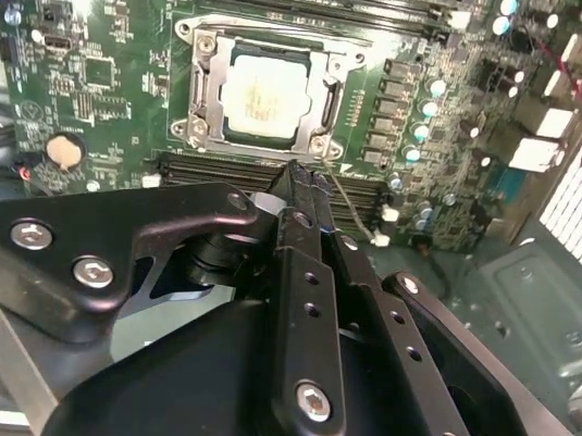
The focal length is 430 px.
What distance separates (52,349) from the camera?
0.212ft

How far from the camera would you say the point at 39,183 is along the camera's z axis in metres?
0.26

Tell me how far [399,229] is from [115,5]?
217 mm

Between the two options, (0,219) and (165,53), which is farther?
(165,53)

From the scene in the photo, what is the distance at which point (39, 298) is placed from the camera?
0.06 m

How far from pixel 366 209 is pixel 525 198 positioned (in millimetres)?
94

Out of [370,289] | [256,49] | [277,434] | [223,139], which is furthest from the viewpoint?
[223,139]

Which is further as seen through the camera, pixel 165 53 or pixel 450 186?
pixel 450 186

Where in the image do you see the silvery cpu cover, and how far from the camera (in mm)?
(200, 82), 229 mm

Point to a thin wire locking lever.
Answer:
(355, 214)

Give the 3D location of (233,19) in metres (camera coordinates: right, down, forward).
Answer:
(-0.029, -0.101, 0.216)

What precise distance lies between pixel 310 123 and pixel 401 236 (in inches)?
4.27

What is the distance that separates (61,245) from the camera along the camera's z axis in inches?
2.74

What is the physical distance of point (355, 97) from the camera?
0.24m

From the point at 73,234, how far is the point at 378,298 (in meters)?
0.06

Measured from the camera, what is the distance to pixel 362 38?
0.745 feet

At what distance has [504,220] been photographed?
26.8cm

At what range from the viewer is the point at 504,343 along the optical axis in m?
0.23

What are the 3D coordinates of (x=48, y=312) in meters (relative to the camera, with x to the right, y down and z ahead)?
(-0.037, 0.014, 0.064)
